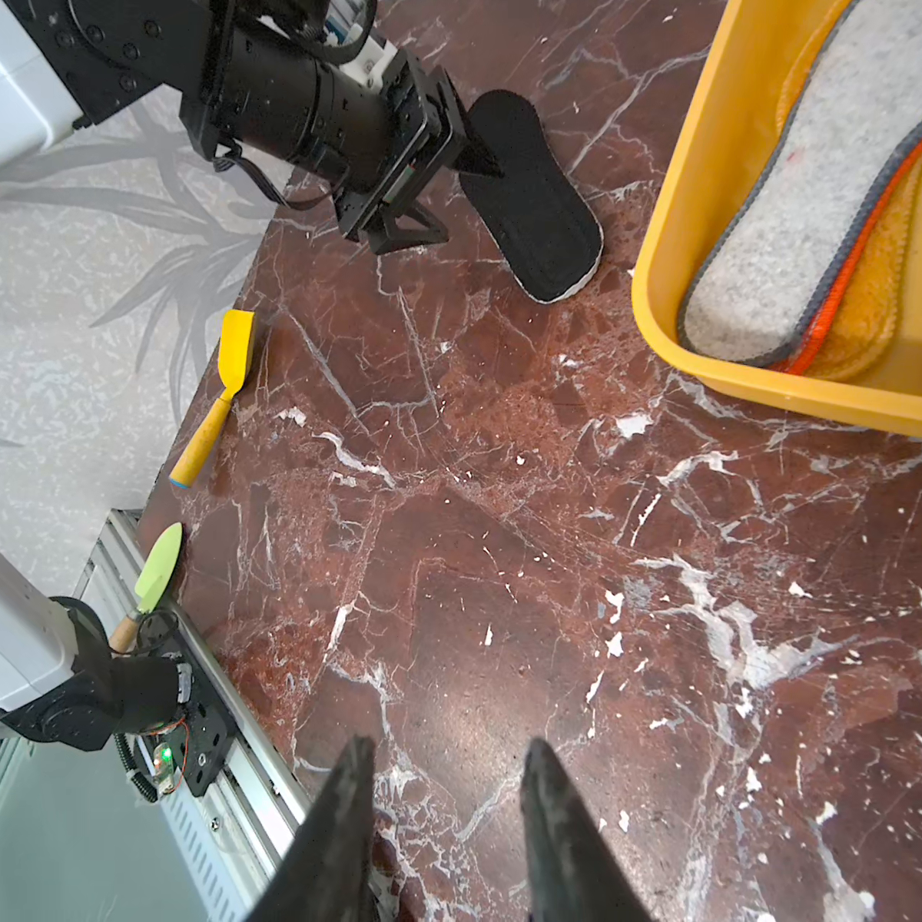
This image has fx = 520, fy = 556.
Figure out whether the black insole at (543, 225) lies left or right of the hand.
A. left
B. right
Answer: B.
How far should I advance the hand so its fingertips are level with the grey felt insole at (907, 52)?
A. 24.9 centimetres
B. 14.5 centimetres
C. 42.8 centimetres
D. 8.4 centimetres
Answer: A.
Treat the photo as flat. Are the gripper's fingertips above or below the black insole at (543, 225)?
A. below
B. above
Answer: A.
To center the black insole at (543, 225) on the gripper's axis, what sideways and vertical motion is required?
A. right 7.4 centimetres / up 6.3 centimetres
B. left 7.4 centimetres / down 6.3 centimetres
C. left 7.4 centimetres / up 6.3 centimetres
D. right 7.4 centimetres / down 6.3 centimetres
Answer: A.
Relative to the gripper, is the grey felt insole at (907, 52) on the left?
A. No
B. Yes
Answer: A.
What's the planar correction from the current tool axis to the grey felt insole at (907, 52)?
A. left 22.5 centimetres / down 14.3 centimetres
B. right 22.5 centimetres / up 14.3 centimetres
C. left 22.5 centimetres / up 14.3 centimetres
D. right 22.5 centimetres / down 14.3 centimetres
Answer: B.
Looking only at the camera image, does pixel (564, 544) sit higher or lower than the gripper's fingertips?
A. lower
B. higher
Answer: B.
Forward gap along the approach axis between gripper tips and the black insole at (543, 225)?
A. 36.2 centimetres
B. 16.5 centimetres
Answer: A.
